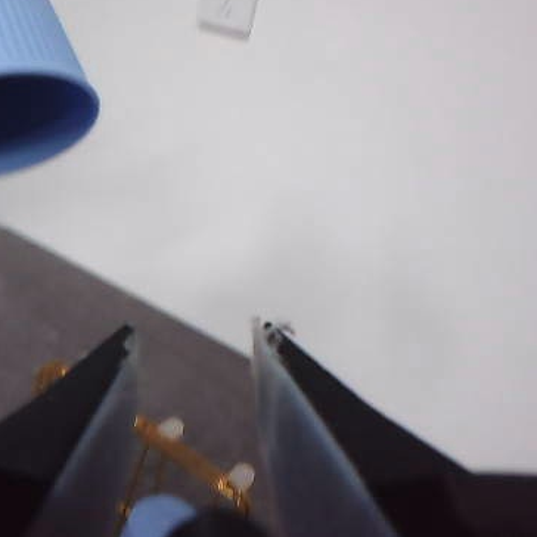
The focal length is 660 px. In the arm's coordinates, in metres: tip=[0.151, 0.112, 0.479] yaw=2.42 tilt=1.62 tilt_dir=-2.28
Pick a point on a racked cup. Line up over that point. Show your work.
Racked cup: at (145, 530)
Spot straight below the gripper: below the image
Offset right in the image ≈ 0.037 m
Offset up in the image ≈ 0.272 m
Image right, in the arm's axes = (cos(yaw), sin(yaw)) = (cos(2.42), sin(2.42)) = (-0.751, 0.661)
Image up, in the arm's axes = (-sin(yaw), cos(yaw)) = (-0.661, -0.751)
Move = offset right * image right + offset up * image up = 0.037 * (-0.751, 0.661) + 0.272 * (-0.661, -0.751) = (-0.208, -0.180) m
Goal = tip + move = (0.151, 0.112) + (-0.208, -0.180) = (-0.057, -0.068) m
Length of the move = sqrt((-0.208)^2 + (-0.180)^2) = 0.275 m
Lined up before the move (within 0.02 m)? 0.275 >= 0.02, so no
